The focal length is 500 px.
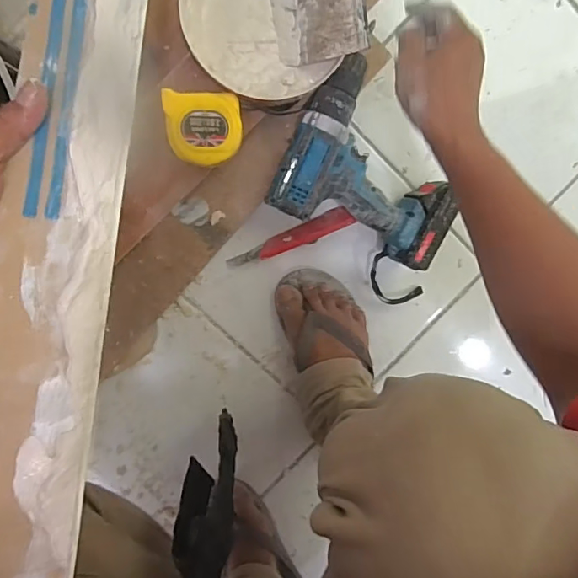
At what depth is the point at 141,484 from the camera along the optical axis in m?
0.67

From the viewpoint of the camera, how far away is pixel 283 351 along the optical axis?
0.65 m

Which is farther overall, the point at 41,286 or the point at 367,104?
the point at 367,104

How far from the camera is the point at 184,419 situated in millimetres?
662

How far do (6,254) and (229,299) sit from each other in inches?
13.69

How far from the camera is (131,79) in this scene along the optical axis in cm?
30.6

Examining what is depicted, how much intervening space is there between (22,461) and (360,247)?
17.42 inches

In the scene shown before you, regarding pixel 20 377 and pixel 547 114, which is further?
pixel 547 114

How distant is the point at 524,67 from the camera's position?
0.60 metres

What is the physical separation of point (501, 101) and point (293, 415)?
48.3 cm

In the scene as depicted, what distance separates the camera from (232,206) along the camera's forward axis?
1.914 ft

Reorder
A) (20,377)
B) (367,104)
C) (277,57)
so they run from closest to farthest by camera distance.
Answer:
(20,377)
(277,57)
(367,104)

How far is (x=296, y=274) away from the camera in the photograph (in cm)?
63.0

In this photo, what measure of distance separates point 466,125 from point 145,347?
1.448ft

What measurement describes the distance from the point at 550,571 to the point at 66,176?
1.048 feet

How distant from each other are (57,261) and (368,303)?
0.42 metres

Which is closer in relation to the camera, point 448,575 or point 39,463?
point 448,575

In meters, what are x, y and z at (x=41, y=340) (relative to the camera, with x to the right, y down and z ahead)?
(-0.148, 0.030, 0.302)

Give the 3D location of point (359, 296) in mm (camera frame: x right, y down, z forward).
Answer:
(91, 7, 645)

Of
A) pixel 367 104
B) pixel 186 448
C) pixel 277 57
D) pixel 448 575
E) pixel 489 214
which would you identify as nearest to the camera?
pixel 448 575

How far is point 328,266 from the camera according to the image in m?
0.63

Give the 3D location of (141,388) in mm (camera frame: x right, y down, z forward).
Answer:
(-190, 125, 656)

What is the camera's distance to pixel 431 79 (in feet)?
1.31
